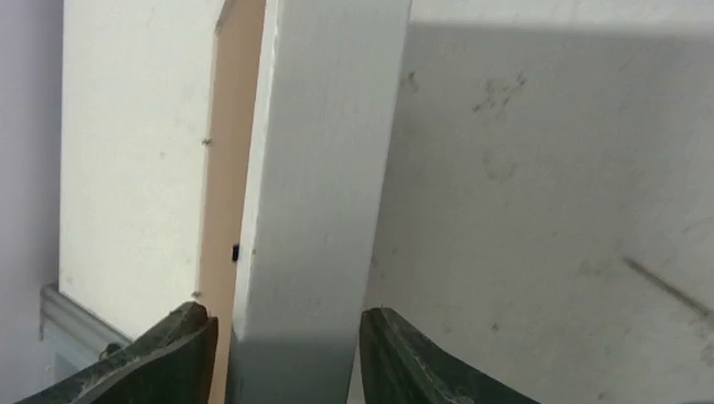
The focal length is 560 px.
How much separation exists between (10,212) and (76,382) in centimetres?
77.4

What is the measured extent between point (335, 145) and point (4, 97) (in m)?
0.743

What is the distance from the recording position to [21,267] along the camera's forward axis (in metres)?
0.747

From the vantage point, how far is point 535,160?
0.375m

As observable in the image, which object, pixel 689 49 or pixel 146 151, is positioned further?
pixel 146 151

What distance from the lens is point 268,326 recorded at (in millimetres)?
112

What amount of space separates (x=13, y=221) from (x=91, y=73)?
0.807 ft

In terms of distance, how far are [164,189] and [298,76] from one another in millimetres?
536

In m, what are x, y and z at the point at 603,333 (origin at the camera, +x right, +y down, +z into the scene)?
(0.153, 0.083, 0.358)

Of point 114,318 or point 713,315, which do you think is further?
point 114,318

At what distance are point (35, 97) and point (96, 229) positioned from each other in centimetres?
20.2

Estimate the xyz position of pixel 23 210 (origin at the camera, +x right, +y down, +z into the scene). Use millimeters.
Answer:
(-470, 10, 735)

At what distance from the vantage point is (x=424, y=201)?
423 millimetres

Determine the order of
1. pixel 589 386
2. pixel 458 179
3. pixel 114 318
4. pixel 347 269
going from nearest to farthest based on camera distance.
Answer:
pixel 347 269 < pixel 589 386 < pixel 458 179 < pixel 114 318

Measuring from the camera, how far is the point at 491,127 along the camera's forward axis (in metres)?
0.390

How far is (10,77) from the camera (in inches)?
27.00

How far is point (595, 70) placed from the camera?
353 mm

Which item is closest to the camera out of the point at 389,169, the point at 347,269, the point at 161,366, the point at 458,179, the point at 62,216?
the point at 161,366

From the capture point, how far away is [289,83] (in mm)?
105

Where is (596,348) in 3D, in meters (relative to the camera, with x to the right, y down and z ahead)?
(0.150, 0.093, 0.361)

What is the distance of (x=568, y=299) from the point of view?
369 millimetres

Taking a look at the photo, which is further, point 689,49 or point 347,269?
point 689,49
